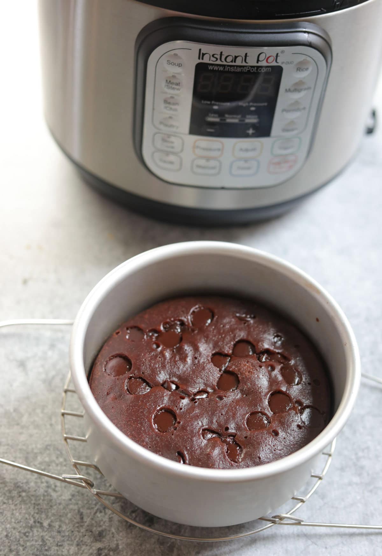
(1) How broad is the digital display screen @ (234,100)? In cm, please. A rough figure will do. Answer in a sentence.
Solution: In reality, the digital display screen @ (234,100) is 7 cm wide.
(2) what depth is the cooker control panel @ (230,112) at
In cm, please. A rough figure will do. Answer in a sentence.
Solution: Measured from the camera, the cooker control panel @ (230,112) is 72 cm away.
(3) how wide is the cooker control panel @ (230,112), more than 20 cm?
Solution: No.
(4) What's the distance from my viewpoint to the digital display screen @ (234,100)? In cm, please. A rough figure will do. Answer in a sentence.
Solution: Relative to the camera, the digital display screen @ (234,100) sits at a depth of 71 cm.
